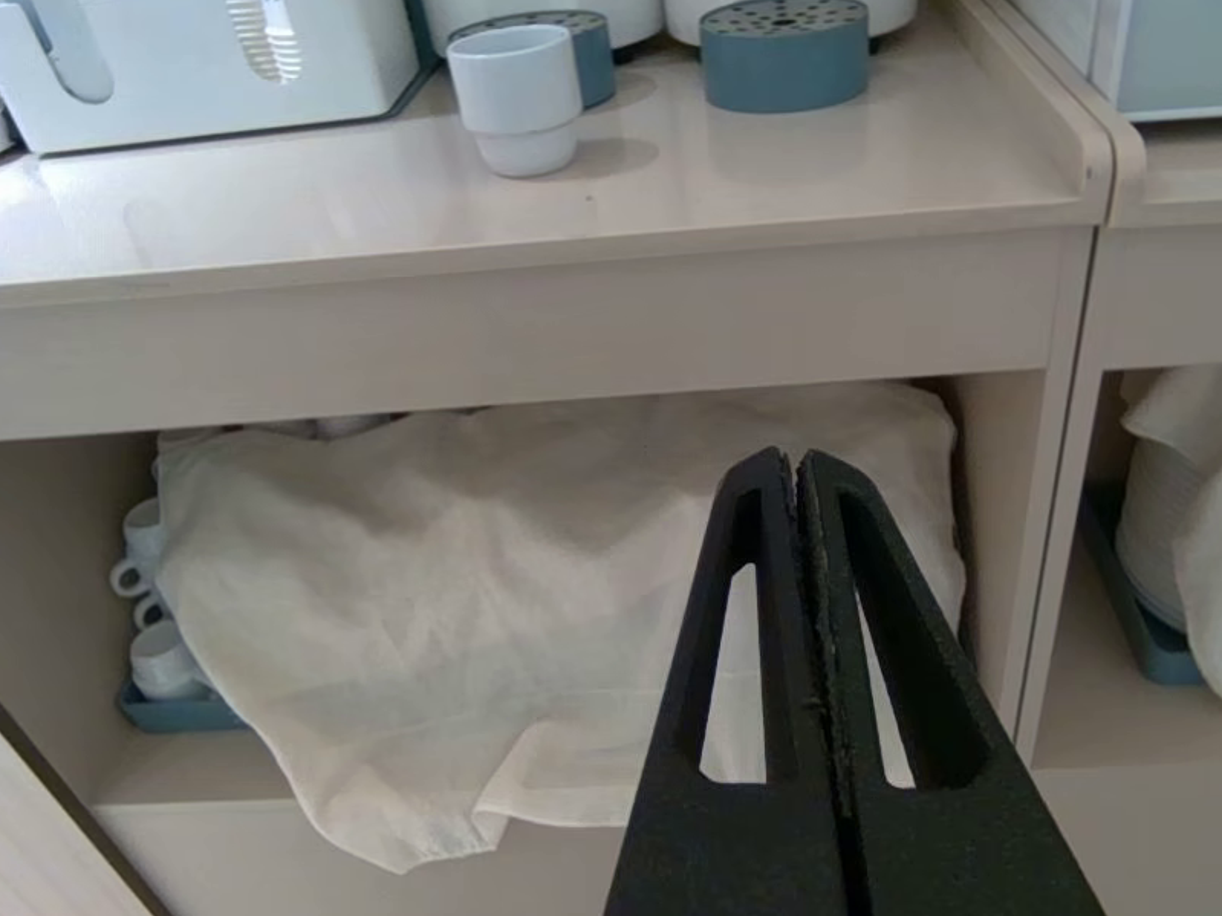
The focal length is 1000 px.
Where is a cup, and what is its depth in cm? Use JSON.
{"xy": [514, 64], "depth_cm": 57.3}
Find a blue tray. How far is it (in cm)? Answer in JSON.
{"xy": [1160, 646], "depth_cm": 88.2}
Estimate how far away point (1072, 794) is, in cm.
84.9
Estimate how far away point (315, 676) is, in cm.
87.1
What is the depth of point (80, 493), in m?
0.898
